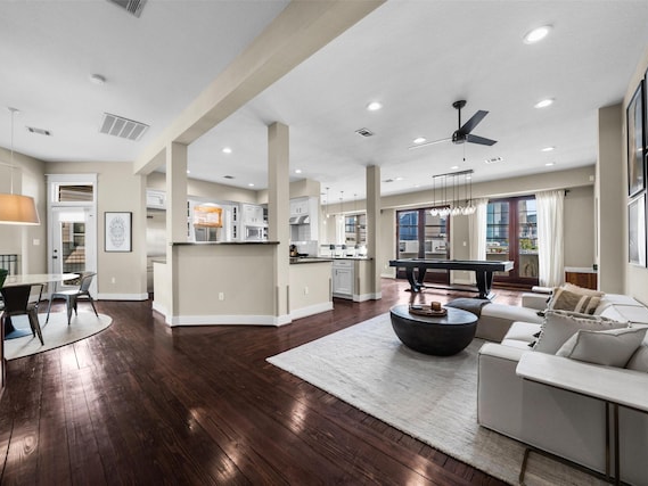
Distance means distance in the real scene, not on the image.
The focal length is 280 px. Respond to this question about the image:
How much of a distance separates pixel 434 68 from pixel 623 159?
238 cm

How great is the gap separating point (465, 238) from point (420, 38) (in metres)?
7.18

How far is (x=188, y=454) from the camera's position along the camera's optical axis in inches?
61.1

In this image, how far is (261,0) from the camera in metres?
2.02

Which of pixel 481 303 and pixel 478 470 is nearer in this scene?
pixel 478 470

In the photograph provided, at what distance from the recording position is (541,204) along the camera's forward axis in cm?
731

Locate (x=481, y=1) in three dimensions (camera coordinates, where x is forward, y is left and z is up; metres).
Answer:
(2.04, -1.09, 1.69)

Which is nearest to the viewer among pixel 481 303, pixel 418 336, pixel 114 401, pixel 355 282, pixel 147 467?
pixel 147 467

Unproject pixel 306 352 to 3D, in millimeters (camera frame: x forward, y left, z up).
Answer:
(3026, 197, -1181)

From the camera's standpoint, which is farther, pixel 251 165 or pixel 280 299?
pixel 251 165

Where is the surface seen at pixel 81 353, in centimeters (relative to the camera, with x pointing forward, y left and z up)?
(289, 263, -120)

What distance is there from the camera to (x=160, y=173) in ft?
20.5

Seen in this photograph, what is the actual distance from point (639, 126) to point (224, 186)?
7.45 metres

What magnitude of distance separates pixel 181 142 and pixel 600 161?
17.8ft

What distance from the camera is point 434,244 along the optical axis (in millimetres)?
9302

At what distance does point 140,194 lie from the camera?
5.69 metres

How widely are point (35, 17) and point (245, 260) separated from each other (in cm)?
300

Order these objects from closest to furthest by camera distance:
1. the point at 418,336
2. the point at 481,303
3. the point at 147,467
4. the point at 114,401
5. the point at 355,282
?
the point at 147,467 → the point at 114,401 → the point at 418,336 → the point at 481,303 → the point at 355,282

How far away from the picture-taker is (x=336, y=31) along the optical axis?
2017mm

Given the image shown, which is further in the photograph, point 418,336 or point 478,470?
point 418,336

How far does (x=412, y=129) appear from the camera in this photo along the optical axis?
14.0ft

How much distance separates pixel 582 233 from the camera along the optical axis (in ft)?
22.8

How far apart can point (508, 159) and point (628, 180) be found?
10.0 feet
